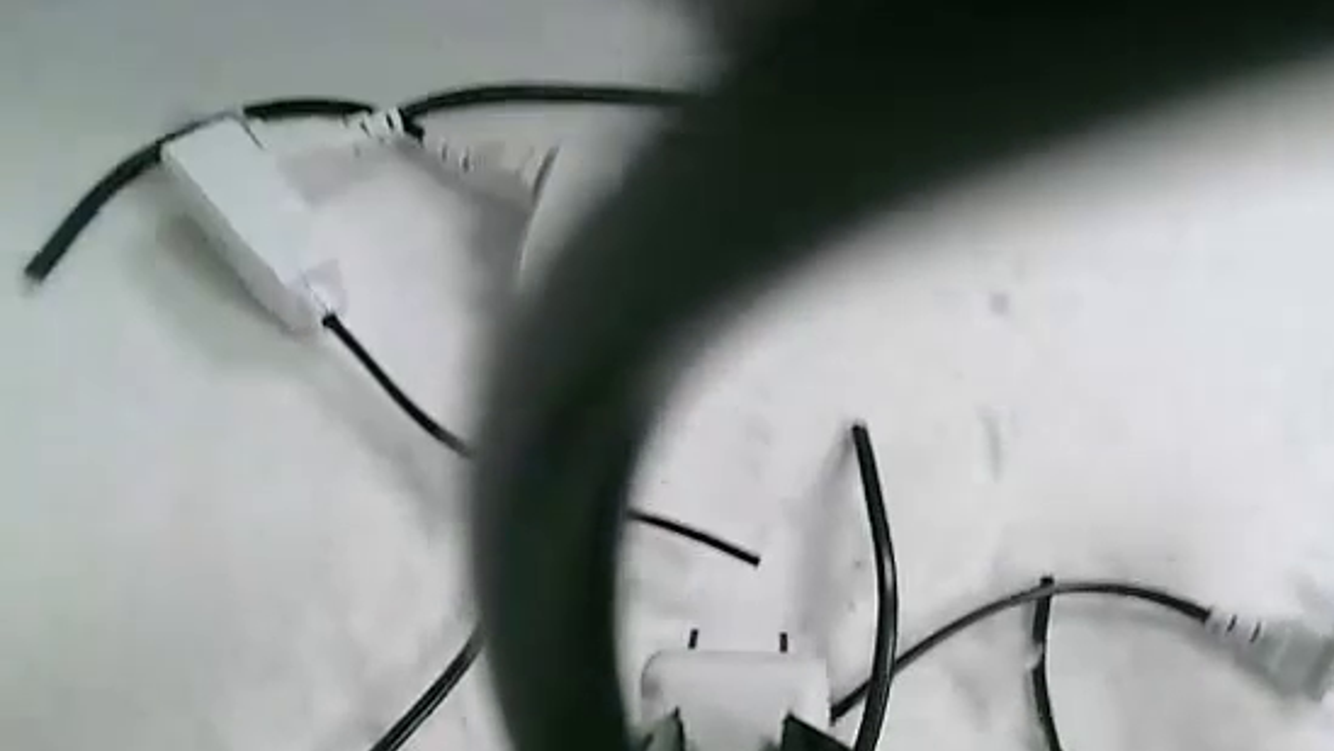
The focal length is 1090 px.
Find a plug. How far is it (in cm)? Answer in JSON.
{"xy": [1298, 654], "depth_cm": 30.1}
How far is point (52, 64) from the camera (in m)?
0.32
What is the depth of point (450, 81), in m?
0.33
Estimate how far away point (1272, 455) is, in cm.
31.9
